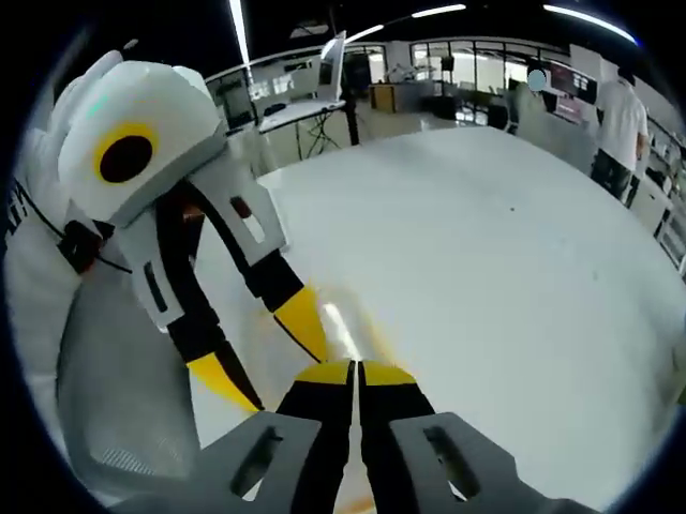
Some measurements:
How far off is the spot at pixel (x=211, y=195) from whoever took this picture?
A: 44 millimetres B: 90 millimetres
B

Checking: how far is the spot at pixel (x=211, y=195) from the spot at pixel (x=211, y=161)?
17 millimetres

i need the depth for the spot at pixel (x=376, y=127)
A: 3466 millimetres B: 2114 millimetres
A

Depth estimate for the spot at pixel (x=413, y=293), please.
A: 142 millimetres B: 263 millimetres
B

